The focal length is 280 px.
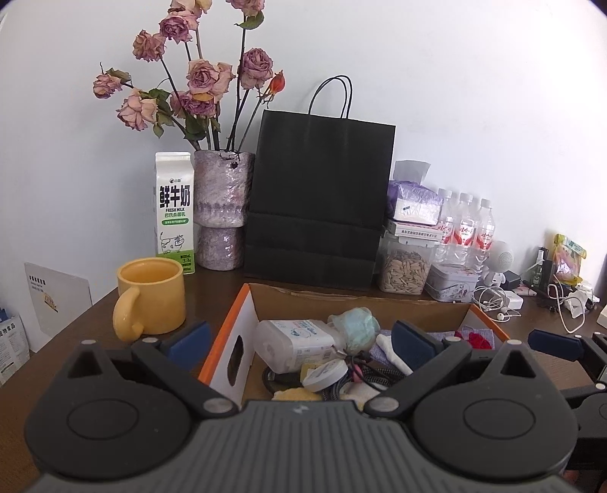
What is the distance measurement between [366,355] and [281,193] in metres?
0.354

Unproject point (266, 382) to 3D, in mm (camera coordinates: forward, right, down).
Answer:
(263, -36, 130)

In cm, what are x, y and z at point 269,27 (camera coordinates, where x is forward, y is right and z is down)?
(50.6, -7.6, -52.7)

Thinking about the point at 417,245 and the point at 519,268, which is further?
the point at 519,268

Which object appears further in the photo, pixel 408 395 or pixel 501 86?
pixel 501 86

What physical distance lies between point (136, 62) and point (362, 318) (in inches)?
31.48

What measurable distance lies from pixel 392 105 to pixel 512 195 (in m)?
0.401

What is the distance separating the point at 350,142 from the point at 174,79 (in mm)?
452

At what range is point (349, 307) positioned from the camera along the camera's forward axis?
36.0cm

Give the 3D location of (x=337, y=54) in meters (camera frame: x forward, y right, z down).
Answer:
(0.523, 0.080, -0.449)

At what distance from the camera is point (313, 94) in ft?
1.811

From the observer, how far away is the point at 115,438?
40 millimetres

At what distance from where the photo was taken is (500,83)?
508mm

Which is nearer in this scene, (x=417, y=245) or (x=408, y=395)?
(x=408, y=395)

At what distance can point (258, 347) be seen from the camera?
29.5cm

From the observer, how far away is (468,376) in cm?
7.7

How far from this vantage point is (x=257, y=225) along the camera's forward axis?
53.5 centimetres

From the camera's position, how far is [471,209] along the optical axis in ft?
1.930

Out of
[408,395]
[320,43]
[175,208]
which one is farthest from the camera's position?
[320,43]

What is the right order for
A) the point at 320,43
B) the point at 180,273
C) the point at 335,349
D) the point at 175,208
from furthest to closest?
1. the point at 320,43
2. the point at 175,208
3. the point at 180,273
4. the point at 335,349

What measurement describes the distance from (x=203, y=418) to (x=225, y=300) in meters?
0.414

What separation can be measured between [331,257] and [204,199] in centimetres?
26.6

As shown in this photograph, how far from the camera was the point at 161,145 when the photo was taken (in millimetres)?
595
